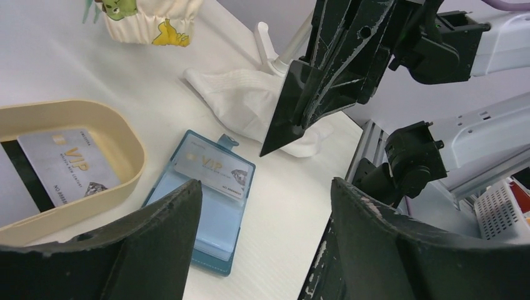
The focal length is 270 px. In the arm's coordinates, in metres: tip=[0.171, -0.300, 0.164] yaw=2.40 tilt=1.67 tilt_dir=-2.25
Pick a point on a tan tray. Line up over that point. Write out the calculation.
Tan tray: pixel (69, 114)
Where the gripper would land: (181, 278)
Error right in the picture ~ -0.146 m
Error up in the picture ~ 0.113 m
Picture right, in the arm's axes = (cos(yaw), sin(yaw)) = (cos(2.40), sin(2.40)) = (-0.737, 0.675)
Picture up, in the arm's axes = (-sin(yaw), cos(yaw)) = (-0.675, -0.737)
Move = error right * picture right + error up * picture up = -0.146 * (-0.737, 0.675) + 0.113 * (-0.675, -0.737) = (0.031, -0.182) m
Goal = tip + move = (0.171, -0.300) + (0.031, -0.182) = (0.202, -0.482) m
Distance to move = sqrt(0.031**2 + (-0.182)**2) = 0.185 m
Already lined up (within 0.02 m)? 0.185 >= 0.02, so no
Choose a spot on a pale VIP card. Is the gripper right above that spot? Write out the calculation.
Pale VIP card: pixel (76, 174)
Where the gripper would land: (181, 278)
Error right in the picture ~ -0.115 m
Error up in the picture ~ 0.064 m
Picture right, in the arm's axes = (cos(yaw), sin(yaw)) = (cos(2.40), sin(2.40)) = (-0.737, 0.675)
Picture up, in the arm's axes = (-sin(yaw), cos(yaw)) = (-0.675, -0.737)
Move = error right * picture right + error up * picture up = -0.115 * (-0.737, 0.675) + 0.064 * (-0.675, -0.737) = (0.042, -0.125) m
Goal = tip + move = (0.171, -0.300) + (0.042, -0.125) = (0.213, -0.425) m
Distance to move = sqrt(0.042**2 + (-0.125)**2) = 0.132 m
Lined up (within 0.02 m)? 0.132 >= 0.02, so no
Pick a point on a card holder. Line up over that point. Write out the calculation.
Card holder: pixel (205, 162)
Where the gripper would land: (181, 278)
Error right in the picture ~ -0.006 m (measured in the arm's xy plane; from this camera angle, the point appears right of the landing spot)
Error up in the picture ~ 0.130 m
Picture right, in the arm's axes = (cos(yaw), sin(yaw)) = (cos(2.40), sin(2.40)) = (-0.737, 0.675)
Picture up, in the arm's axes = (-sin(yaw), cos(yaw)) = (-0.675, -0.737)
Move = error right * picture right + error up * picture up = -0.006 * (-0.737, 0.675) + 0.130 * (-0.675, -0.737) = (-0.083, -0.100) m
Goal = tip + move = (0.171, -0.300) + (-0.083, -0.100) = (0.088, -0.400) m
Distance to move = sqrt((-0.083)**2 + (-0.100)**2) = 0.130 m
Already lined up (within 0.02 m)? 0.130 >= 0.02, so no
